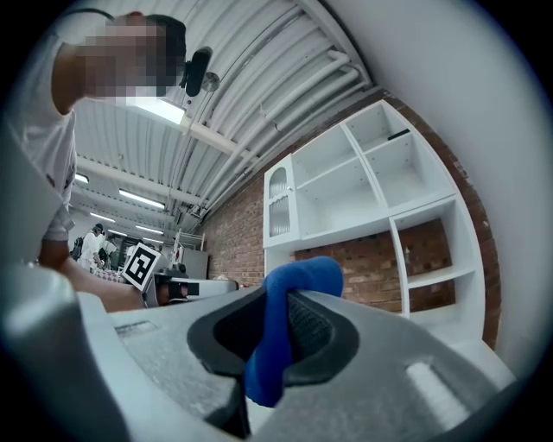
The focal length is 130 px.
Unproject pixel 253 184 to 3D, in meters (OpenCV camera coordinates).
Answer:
(-0.356, -0.548, 1.953)

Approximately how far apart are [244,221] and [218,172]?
4.389ft

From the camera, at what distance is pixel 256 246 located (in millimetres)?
1480

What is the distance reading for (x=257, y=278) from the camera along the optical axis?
1.316m

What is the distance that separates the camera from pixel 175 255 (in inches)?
90.17

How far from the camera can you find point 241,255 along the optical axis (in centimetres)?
165.4

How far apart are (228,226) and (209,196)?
39.58 inches

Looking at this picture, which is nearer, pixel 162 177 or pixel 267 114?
pixel 267 114

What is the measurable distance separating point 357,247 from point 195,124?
2.251 meters

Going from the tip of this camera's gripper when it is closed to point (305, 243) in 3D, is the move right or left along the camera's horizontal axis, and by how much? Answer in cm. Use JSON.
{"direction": "right", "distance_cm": 17.6}

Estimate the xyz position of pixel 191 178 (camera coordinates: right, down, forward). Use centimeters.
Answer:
(-187.4, -91.3, 249.5)

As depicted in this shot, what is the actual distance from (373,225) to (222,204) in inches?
112.49

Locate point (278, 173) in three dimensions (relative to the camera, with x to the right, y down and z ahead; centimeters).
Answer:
(1.5, -35.2, 96.7)

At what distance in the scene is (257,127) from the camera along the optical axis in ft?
4.125

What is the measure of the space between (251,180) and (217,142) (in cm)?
78.2

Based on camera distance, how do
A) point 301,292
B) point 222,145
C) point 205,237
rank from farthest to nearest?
point 205,237
point 222,145
point 301,292

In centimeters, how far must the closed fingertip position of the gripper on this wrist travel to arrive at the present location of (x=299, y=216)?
63.1

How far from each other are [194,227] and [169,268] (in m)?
4.603

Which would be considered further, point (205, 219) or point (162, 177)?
point (205, 219)

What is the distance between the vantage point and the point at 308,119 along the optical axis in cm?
117.7

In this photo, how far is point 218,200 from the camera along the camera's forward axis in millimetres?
2533

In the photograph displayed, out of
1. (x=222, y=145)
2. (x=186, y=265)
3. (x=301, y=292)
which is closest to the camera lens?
(x=301, y=292)

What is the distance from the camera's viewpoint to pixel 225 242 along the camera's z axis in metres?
2.143

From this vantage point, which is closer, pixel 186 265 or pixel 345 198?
pixel 345 198

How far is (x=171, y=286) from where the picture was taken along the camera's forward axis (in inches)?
6.07

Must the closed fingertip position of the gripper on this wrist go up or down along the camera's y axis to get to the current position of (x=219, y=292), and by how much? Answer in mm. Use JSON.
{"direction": "down", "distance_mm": 53}

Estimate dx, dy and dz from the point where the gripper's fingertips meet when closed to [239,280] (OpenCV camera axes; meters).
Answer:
(-0.460, 0.724, 1.422)
